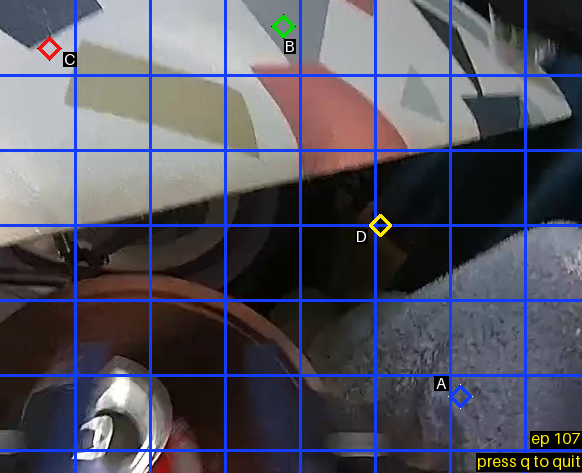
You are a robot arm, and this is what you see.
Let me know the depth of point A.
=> About 0.335 m from the camera.
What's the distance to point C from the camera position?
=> About 0.197 m.
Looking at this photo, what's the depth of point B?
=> Roughly 0.299 m from the viewpoint.
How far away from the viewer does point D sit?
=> 1.008 m, roughly.
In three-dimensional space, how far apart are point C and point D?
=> It comes to 0.864 m.
